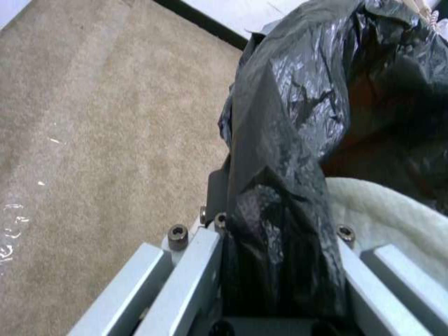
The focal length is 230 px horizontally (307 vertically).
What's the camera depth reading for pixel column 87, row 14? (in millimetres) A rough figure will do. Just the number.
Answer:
706
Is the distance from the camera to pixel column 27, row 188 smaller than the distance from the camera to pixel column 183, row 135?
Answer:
Yep
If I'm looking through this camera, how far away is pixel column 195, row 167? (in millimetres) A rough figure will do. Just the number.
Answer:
595
